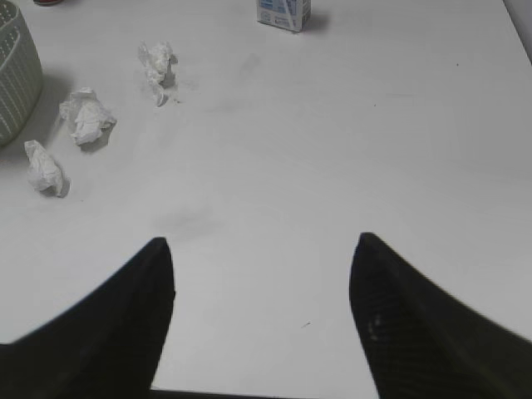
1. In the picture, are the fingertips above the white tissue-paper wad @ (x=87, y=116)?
No.
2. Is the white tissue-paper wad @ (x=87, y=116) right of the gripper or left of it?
Left.
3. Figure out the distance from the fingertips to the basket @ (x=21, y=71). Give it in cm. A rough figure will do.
Approximately 43 centimetres.
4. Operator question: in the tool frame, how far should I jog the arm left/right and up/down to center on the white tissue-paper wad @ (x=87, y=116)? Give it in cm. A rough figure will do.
The gripper should go 18 centimetres left and 4 centimetres down.
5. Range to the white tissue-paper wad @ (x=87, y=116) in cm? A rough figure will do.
43 centimetres, roughly.
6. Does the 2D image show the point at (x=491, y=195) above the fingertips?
Yes.
